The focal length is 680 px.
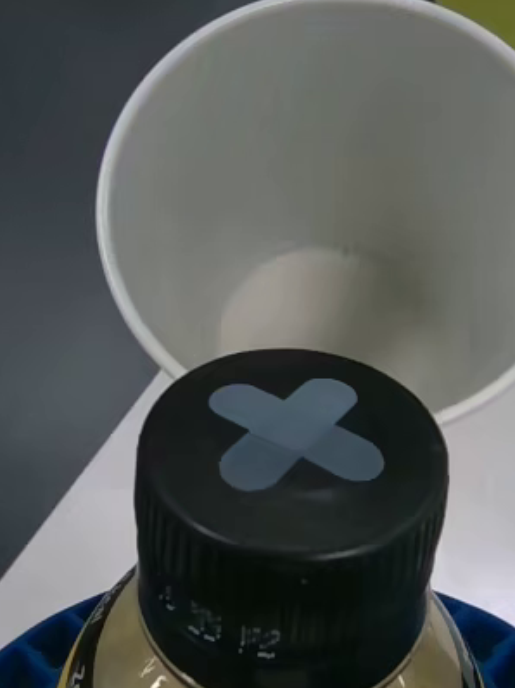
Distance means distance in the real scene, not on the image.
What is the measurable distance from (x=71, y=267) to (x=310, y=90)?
108.5 centimetres

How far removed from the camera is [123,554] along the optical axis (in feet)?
1.515

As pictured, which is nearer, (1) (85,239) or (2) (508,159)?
(2) (508,159)

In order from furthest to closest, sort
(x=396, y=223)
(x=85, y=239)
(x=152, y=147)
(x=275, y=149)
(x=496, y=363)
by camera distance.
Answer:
1. (x=85, y=239)
2. (x=396, y=223)
3. (x=275, y=149)
4. (x=152, y=147)
5. (x=496, y=363)

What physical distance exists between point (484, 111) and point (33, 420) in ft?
3.663

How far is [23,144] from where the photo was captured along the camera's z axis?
4.826 ft

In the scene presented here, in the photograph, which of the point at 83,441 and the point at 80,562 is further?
the point at 83,441

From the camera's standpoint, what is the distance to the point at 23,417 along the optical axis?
1.281 m

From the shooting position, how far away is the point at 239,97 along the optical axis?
1.152 ft

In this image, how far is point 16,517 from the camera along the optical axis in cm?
122.6

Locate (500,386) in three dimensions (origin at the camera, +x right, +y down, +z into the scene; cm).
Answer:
(9.3, 1.6, 25.8)

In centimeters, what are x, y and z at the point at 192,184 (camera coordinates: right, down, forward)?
(-3.5, -8.6, 37.4)

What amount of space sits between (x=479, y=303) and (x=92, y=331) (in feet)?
3.403

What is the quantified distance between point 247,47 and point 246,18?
0.016 metres

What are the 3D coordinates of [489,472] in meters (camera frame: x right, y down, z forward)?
(0.164, 0.091, 0.469)

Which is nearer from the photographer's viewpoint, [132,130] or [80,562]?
[132,130]

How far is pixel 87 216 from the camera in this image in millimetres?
1407

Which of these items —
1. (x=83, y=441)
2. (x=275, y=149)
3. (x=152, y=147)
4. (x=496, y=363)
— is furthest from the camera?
(x=83, y=441)

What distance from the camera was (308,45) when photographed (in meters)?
0.335

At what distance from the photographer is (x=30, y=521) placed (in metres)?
1.222

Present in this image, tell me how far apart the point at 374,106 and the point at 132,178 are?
0.141 meters

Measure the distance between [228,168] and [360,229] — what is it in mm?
130

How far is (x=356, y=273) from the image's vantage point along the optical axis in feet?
1.685
